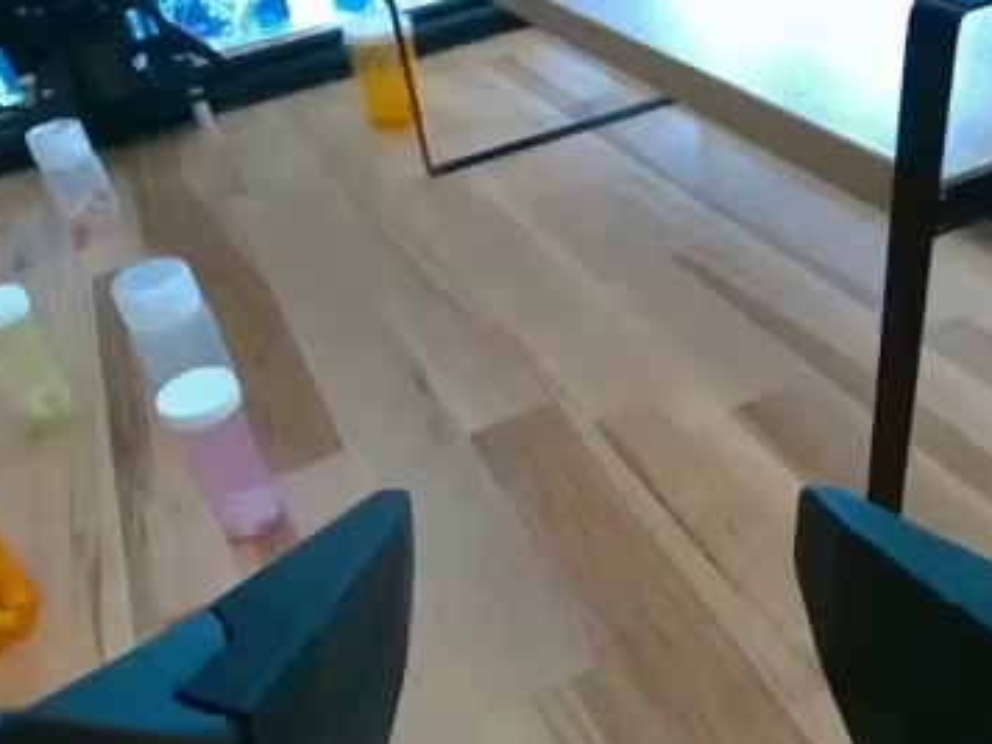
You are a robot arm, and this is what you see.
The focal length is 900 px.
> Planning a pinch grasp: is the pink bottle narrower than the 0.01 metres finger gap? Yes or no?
No
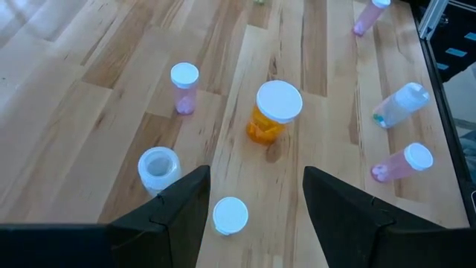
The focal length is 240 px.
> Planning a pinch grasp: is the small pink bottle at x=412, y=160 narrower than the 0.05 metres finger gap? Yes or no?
Yes
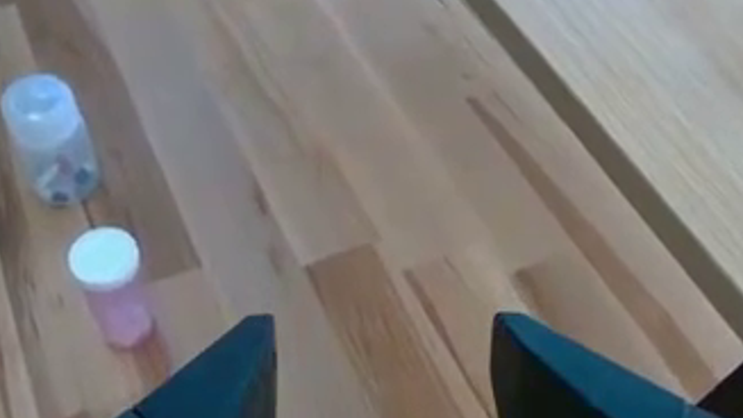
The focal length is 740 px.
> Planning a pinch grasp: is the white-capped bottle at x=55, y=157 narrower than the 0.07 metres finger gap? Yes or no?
Yes
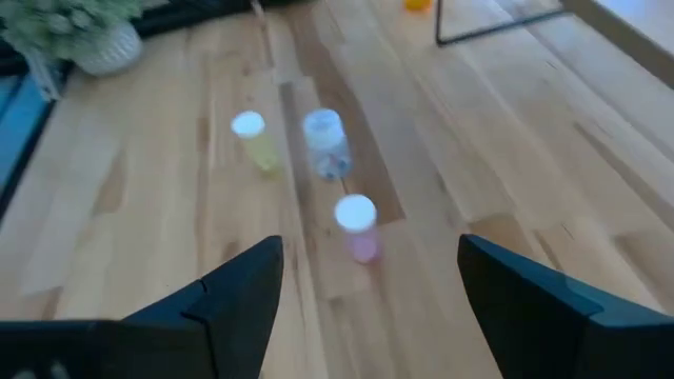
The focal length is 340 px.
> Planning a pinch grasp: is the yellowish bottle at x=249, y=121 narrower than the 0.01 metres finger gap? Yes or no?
No
